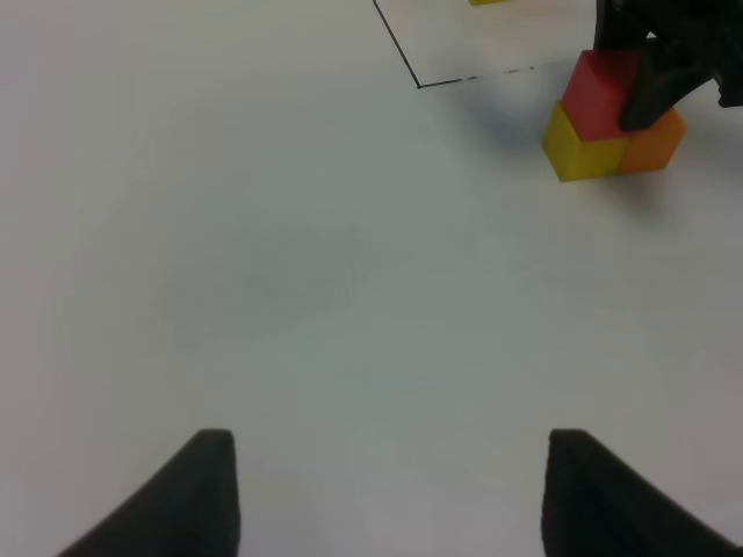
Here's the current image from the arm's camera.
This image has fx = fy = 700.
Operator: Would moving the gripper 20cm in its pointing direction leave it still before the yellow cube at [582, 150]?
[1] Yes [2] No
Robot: [1]
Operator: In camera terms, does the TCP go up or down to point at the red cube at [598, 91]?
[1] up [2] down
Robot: [1]
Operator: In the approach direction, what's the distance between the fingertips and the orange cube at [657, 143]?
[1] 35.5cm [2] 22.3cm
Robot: [1]
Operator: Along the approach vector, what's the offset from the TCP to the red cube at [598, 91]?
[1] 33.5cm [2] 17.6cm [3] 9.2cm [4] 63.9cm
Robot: [1]
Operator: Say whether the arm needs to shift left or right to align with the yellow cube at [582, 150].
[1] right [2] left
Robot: [1]
